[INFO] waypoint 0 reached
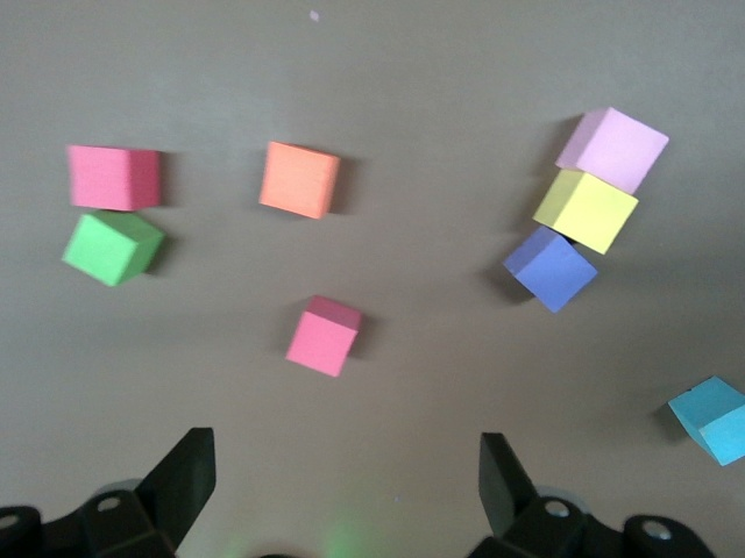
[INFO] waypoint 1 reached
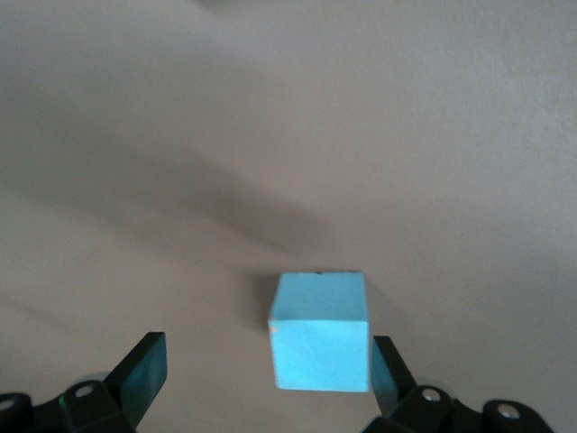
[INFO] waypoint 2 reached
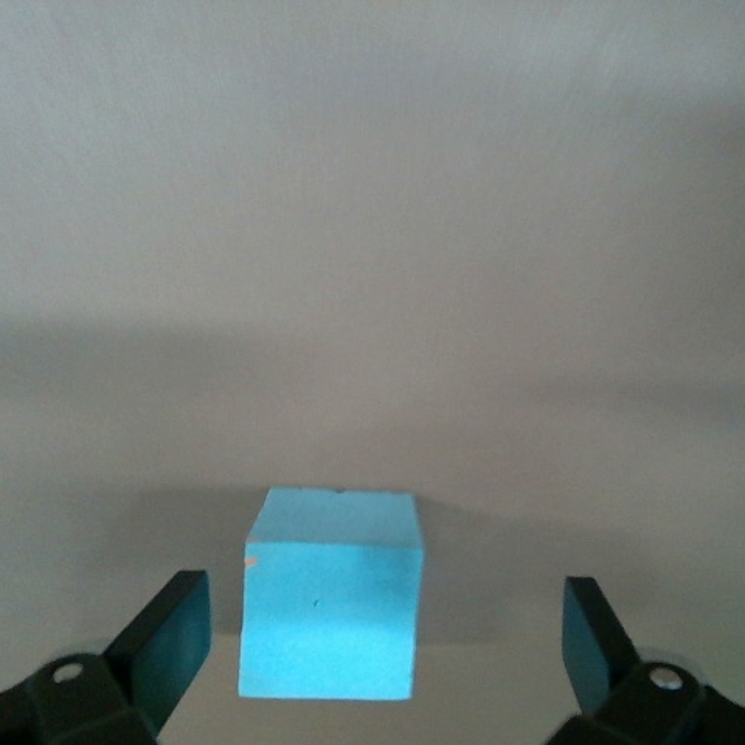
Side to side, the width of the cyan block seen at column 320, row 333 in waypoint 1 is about 5.9 cm.
